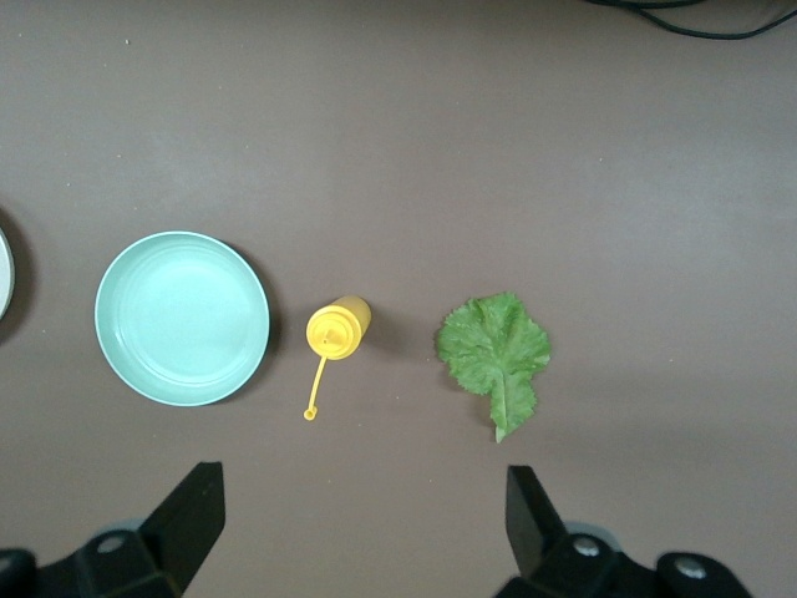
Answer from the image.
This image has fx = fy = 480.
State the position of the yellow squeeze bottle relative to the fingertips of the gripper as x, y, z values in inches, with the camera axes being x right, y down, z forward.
(-1.6, -1.6, 9.6)
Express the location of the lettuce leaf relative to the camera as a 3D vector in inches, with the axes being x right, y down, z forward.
(4.0, 2.0, 21.7)
